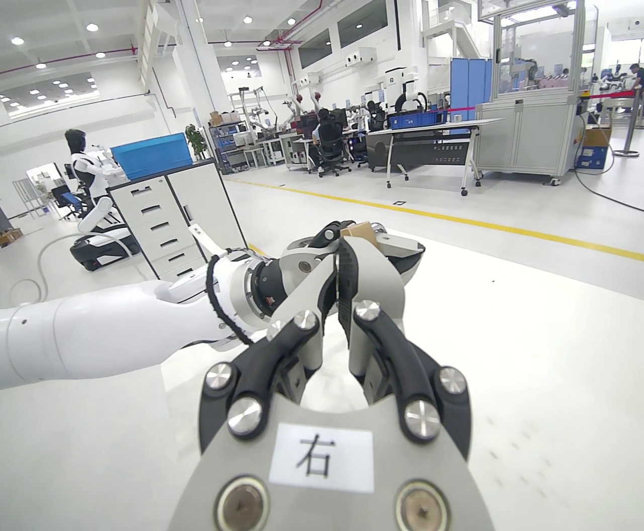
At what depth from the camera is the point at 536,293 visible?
14.71 inches

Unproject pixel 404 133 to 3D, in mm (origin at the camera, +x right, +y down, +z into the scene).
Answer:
(946, -1398, 2890)

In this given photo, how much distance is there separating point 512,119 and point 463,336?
9.961ft

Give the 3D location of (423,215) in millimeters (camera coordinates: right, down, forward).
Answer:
(954, -324, 2360)

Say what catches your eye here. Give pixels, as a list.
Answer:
- padlock (358, 230)

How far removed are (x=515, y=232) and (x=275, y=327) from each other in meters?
2.231

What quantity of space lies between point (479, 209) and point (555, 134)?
1.092 m

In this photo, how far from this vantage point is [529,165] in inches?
97.29

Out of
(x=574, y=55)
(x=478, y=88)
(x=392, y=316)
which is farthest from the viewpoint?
(x=478, y=88)

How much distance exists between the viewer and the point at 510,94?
230.2 centimetres

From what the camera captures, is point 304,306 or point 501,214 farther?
point 501,214

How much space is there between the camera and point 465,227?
1997mm

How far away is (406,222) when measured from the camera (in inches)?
90.59

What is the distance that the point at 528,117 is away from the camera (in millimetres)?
2285

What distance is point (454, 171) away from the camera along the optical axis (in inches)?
130.34

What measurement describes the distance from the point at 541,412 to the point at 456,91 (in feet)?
23.511

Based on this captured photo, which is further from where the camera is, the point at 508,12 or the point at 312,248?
the point at 508,12

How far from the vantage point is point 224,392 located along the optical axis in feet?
0.219
